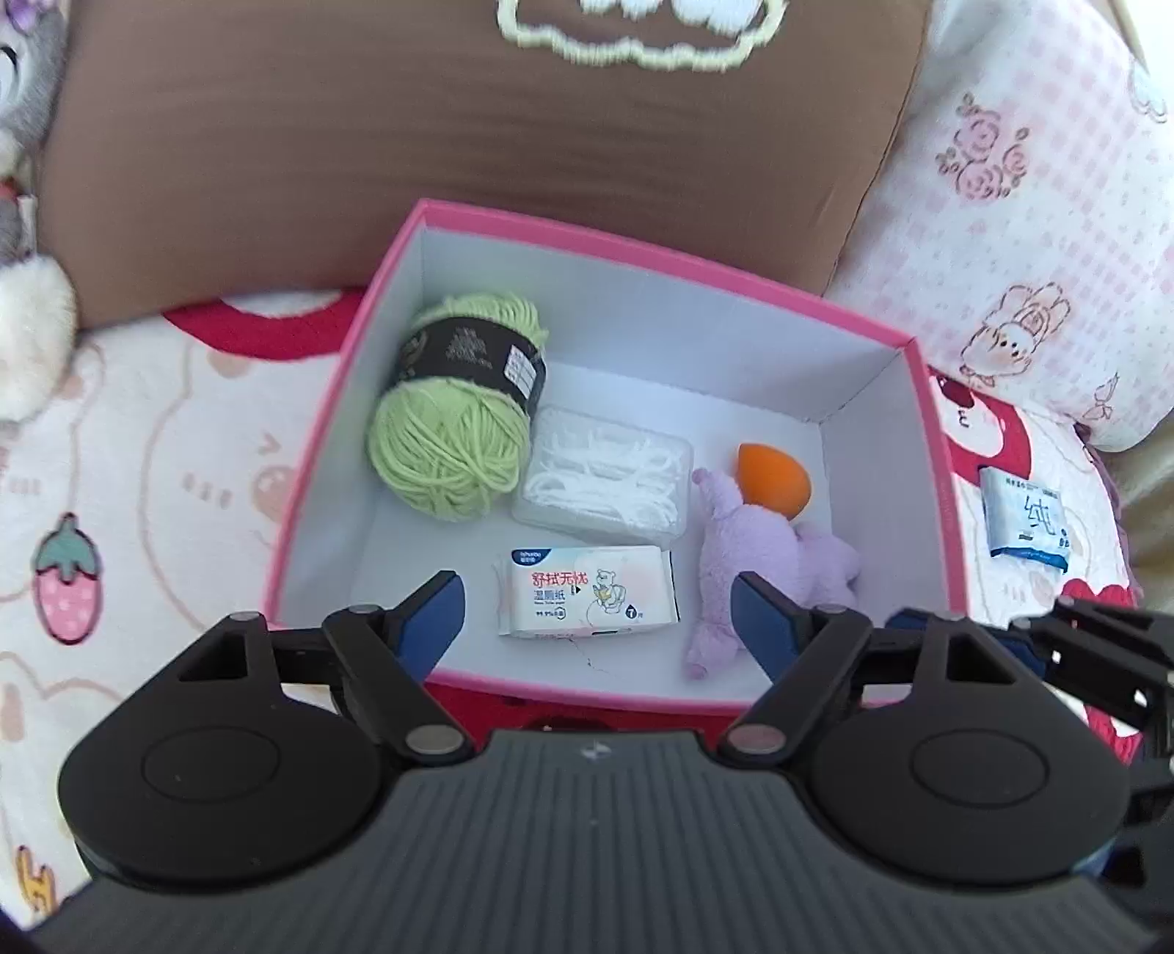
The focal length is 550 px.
If the arm must approach the white wipes pack at (588, 591) from the side without crossing over the orange sponge in the image, should it come from the left or right? left
Scanning the image right to left, which of the white wipes pack at (588, 591) or the orange sponge would the arm reach last? the white wipes pack
Would panning the wrist camera slightly right bring the blue-and-white tissue pack at (1028, 518) nearer the image centre? yes
